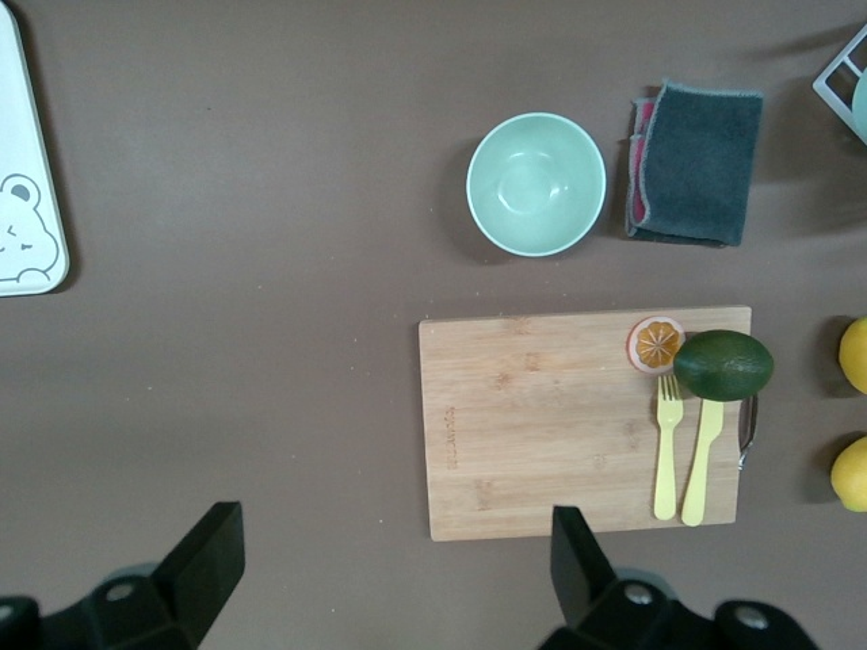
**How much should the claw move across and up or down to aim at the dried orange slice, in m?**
right: 0.229, then up: 0.009

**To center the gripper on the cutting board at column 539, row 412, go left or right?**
right

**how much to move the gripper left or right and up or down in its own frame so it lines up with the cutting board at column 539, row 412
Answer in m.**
right: 0.118, then down: 0.068

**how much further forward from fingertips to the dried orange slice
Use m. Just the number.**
0.348

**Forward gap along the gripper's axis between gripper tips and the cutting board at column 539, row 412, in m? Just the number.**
0.359

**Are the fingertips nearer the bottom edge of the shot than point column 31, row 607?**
no

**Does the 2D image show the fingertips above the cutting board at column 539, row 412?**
no

